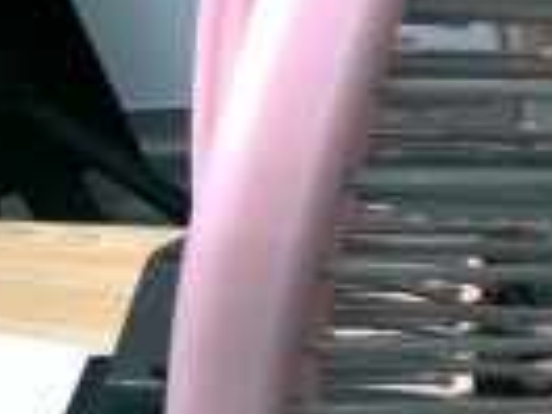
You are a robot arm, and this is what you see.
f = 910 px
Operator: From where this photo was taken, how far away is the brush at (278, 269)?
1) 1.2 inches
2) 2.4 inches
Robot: 2
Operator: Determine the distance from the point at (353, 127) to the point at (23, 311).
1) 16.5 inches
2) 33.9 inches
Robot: 1
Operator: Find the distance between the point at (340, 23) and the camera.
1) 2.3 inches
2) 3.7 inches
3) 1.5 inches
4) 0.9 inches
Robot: 1
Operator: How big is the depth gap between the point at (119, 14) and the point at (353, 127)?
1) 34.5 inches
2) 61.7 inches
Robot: 2
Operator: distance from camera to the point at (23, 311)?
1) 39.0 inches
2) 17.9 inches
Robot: 2
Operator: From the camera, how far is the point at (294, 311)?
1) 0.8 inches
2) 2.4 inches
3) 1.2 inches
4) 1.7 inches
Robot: 2
